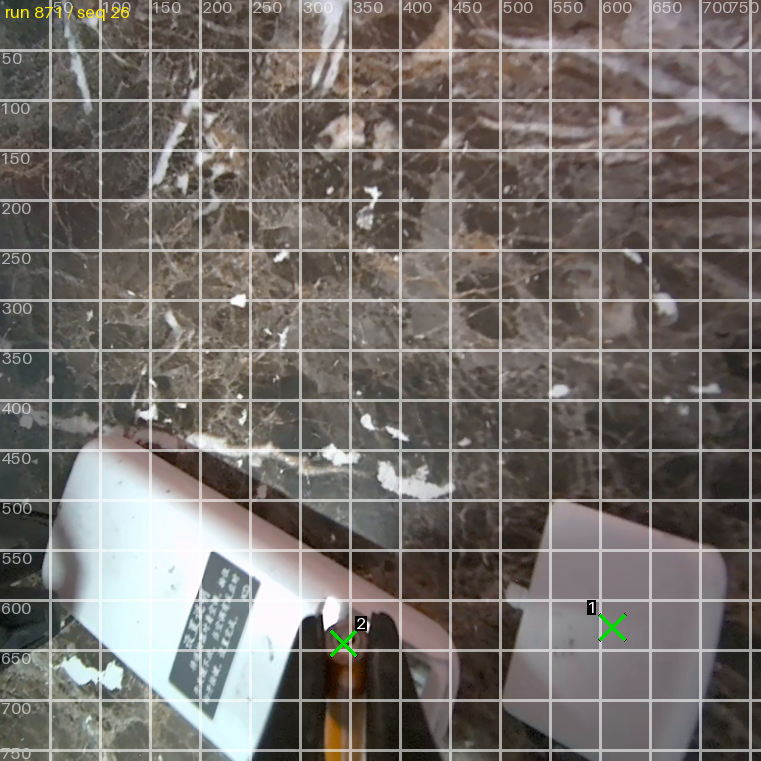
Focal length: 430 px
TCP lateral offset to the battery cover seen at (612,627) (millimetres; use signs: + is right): 60
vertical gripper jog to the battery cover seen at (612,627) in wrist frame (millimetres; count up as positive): 4
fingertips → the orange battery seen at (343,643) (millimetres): 11
